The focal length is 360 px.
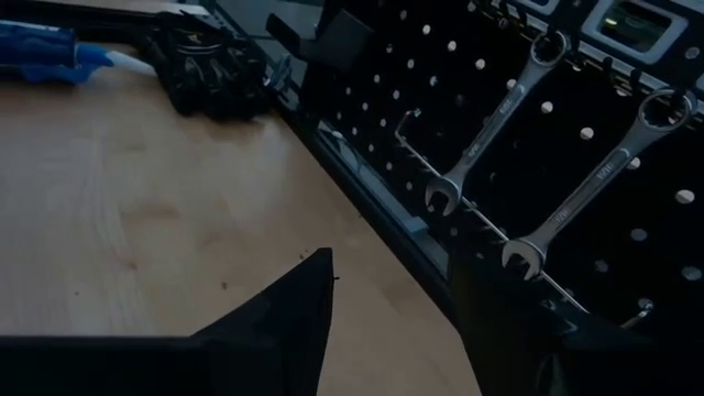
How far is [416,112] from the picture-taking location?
0.336 metres

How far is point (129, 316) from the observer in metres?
0.243

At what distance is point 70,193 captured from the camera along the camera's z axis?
301 millimetres

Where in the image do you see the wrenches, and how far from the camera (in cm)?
[572, 209], 22.3 cm

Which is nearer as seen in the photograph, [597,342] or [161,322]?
[597,342]

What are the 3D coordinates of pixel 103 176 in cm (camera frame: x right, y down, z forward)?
(-23.0, -2.1, 32.4)

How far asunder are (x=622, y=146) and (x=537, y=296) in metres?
0.178

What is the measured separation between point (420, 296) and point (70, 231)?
29.6 centimetres

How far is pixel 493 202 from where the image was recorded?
0.295 m

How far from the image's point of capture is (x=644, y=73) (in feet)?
0.621

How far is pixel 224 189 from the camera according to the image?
1.172 feet

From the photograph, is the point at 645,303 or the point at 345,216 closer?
the point at 645,303

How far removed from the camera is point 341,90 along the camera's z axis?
41.2 centimetres

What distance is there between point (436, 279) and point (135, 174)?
0.990ft

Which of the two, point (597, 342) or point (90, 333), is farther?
point (90, 333)

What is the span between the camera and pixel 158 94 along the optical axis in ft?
1.450

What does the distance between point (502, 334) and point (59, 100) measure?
484 millimetres

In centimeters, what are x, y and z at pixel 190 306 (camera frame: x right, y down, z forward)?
(-12.0, 7.8, 26.1)
